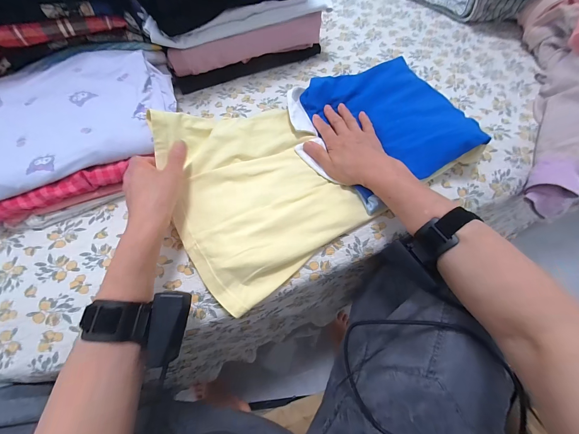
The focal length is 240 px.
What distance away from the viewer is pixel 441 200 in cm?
28.2

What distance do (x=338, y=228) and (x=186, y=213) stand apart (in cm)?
20.9

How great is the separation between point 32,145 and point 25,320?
224mm

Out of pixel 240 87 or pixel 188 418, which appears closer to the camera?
pixel 188 418

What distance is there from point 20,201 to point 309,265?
383mm

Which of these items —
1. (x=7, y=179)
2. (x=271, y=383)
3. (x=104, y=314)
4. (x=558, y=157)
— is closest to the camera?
(x=104, y=314)

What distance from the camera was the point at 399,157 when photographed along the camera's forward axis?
0.362 metres

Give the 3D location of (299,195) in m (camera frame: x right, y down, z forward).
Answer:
(0.014, -0.030, 0.345)

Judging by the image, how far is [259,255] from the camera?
309 mm

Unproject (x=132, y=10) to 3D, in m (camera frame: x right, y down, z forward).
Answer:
(-0.251, -0.330, 0.390)

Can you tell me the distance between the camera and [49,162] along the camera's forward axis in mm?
322

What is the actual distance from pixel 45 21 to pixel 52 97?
0.106 m

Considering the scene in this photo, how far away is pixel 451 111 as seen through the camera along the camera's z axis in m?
0.376

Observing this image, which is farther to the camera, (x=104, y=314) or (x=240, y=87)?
(x=240, y=87)

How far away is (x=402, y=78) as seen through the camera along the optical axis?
413 mm

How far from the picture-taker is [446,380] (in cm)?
29.3

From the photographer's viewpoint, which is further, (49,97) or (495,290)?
(49,97)

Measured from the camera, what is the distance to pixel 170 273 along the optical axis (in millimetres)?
320

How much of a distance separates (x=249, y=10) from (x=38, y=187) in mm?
427

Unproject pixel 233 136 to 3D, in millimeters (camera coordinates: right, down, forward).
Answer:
(-85, -123, 371)

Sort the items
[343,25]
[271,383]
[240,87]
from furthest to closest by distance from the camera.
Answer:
[271,383] > [343,25] > [240,87]

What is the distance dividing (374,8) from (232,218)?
0.632 meters

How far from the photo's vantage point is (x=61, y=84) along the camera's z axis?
364 mm
